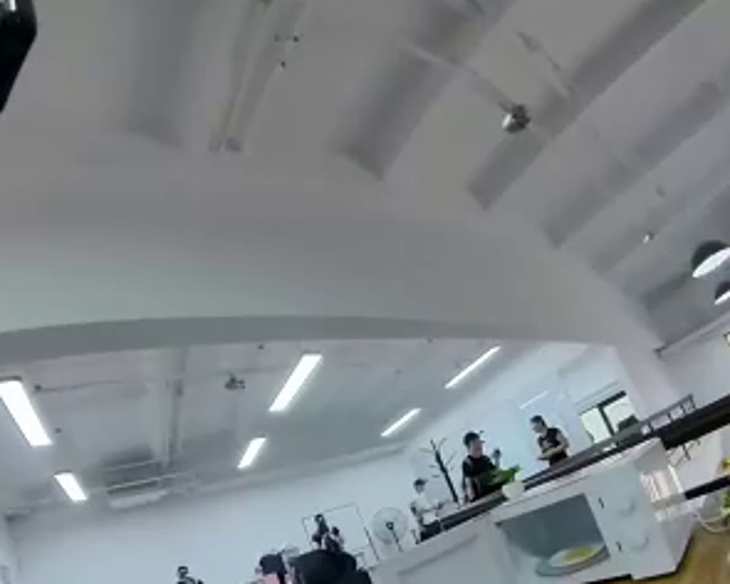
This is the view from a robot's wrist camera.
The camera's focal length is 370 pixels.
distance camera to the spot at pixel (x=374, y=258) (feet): 8.1
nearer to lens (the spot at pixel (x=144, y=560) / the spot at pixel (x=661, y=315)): spot at pixel (x=144, y=560)
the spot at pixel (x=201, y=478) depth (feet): 16.0
